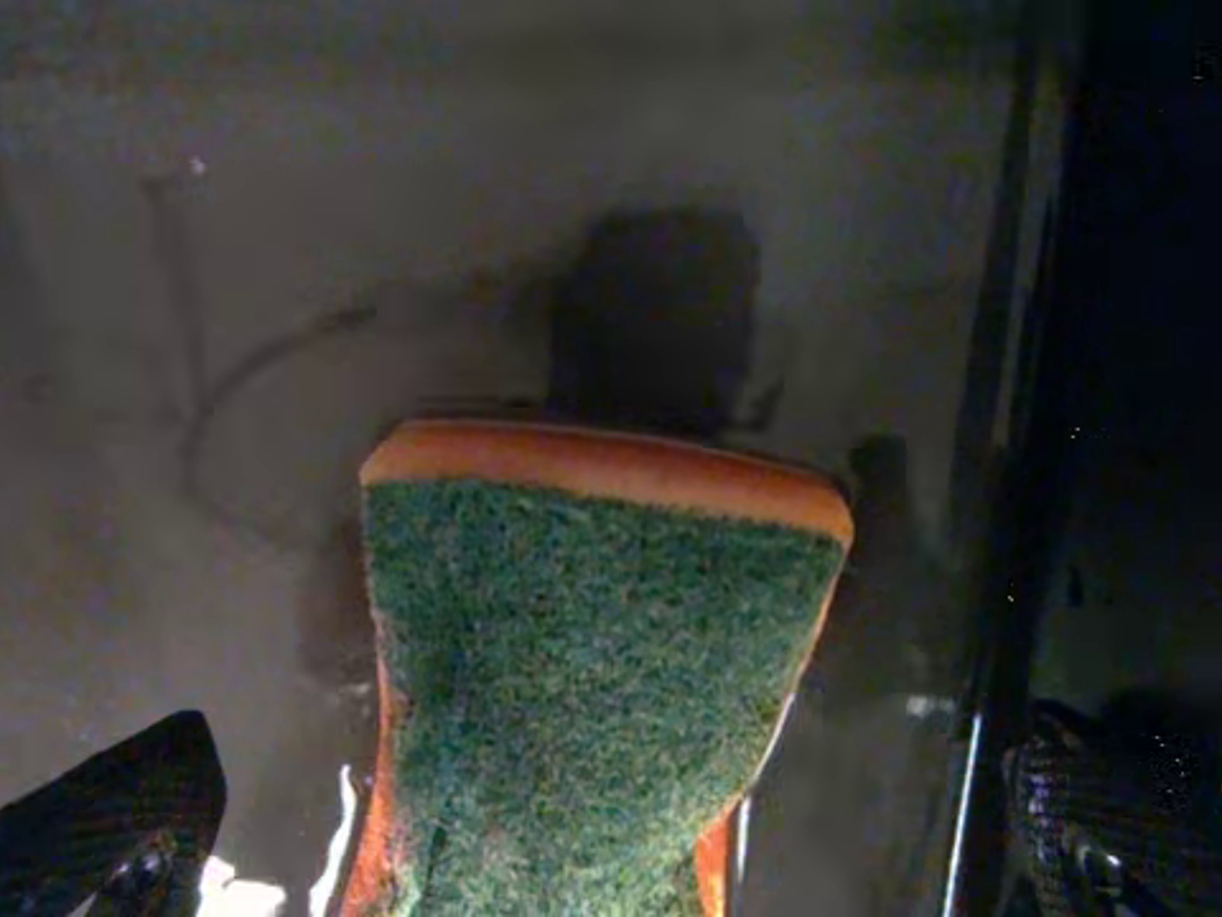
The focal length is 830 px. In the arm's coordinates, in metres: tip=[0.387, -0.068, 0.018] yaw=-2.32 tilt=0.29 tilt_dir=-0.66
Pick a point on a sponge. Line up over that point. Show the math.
Sponge: at (602, 564)
Spot straight below the gripper: (615, 752)
Error right in the image ≈ -0.001 m
Error up in the image ≈ 0.023 m
Image right, in the arm's axes = (cos(yaw), sin(yaw)) = (cos(-2.32), sin(-2.32)) = (-0.681, -0.732)
Image up, in the arm's axes = (-sin(yaw), cos(yaw)) = (0.732, -0.681)
Move = error right * image right + error up * image up = -0.001 * (-0.681, -0.732) + 0.023 * (0.732, -0.681) = (0.018, -0.015) m
New position = tip + move = (0.387, -0.068) + (0.018, -0.015) = (0.405, -0.083) m
Length of the move = sqrt(0.018^2 + (-0.015)^2) = 0.023 m
Already lined up (within 0.02 m)? 0.023 >= 0.02, so no
